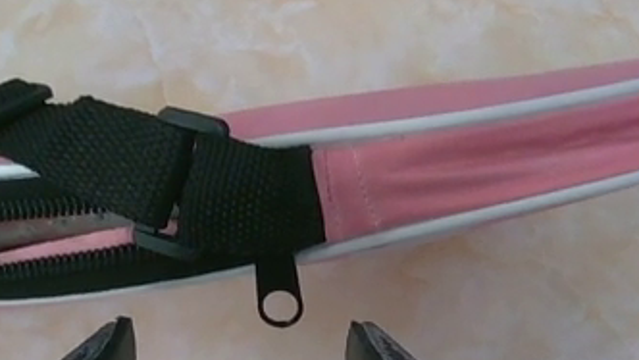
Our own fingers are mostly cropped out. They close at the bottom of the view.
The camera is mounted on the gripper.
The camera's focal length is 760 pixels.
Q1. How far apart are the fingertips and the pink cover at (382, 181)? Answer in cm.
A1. 4.2cm.

